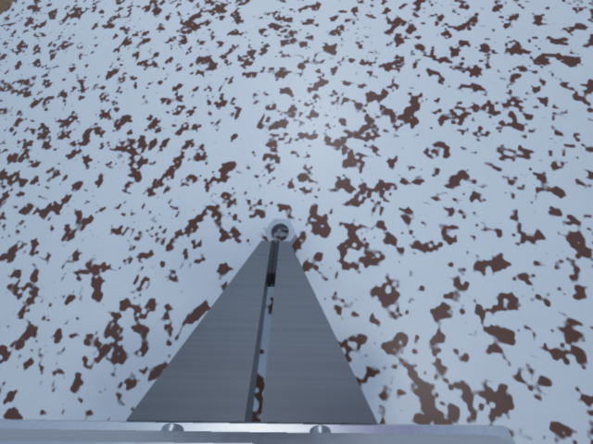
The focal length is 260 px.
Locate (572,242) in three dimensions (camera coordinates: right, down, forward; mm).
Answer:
(146, 11, 140)

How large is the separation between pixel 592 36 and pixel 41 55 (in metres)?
0.438

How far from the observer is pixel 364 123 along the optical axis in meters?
0.178

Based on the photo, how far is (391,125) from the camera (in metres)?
0.175

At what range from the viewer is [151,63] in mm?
219

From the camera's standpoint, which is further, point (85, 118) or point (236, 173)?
point (85, 118)

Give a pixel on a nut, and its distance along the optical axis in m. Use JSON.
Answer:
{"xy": [278, 226], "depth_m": 0.155}

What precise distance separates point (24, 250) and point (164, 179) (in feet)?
0.332

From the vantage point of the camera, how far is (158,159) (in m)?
0.186

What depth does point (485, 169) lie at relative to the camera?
158 mm

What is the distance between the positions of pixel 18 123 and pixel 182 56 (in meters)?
0.142

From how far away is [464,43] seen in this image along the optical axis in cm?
19.1

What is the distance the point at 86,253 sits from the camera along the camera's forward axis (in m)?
0.168

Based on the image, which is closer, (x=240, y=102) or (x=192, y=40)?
(x=240, y=102)

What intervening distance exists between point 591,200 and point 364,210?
12.3 cm

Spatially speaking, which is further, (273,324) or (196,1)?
(196,1)

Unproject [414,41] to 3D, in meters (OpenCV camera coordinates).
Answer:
(0.088, -0.135, 0.197)

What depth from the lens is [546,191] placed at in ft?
0.492
